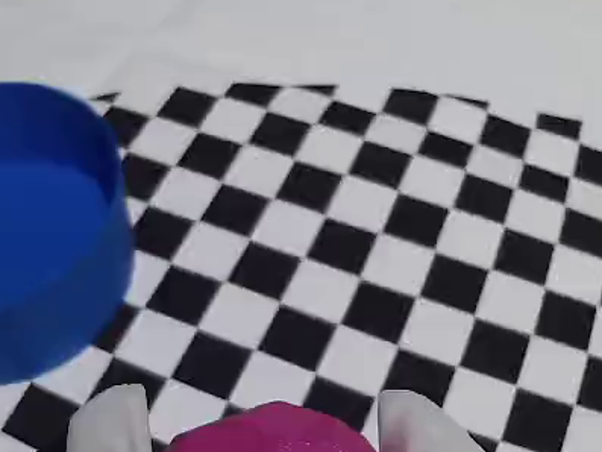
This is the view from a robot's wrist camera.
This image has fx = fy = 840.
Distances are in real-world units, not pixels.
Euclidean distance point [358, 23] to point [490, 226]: 12.7 cm
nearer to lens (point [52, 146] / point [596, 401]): point [596, 401]
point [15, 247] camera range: 28.3 cm
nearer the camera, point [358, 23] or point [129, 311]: point [129, 311]
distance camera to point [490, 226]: 29.2 cm
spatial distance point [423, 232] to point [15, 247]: 14.5 cm
